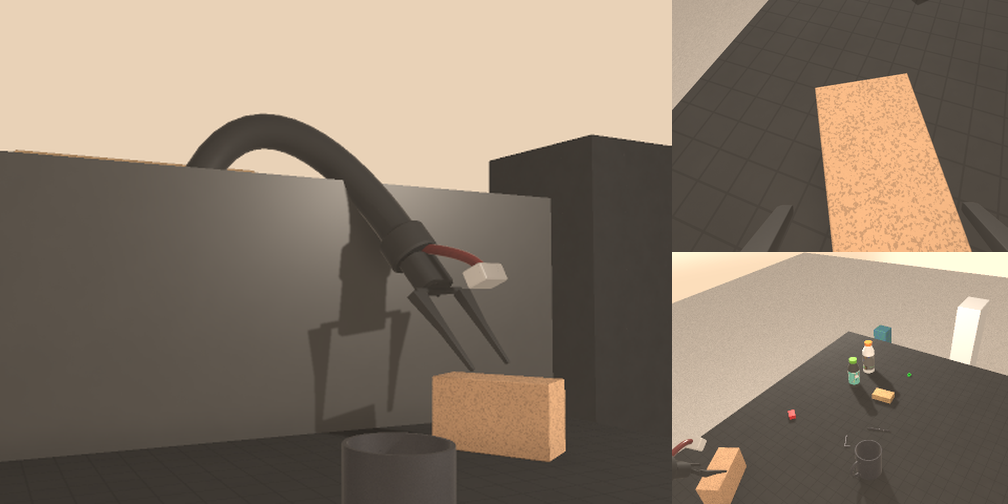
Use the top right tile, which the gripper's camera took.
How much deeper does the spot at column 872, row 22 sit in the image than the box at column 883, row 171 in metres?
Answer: 0.175
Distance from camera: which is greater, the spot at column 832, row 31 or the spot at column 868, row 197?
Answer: spot at column 832, row 31
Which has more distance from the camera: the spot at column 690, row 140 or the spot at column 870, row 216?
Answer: spot at column 690, row 140
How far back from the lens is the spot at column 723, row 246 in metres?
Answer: 0.182
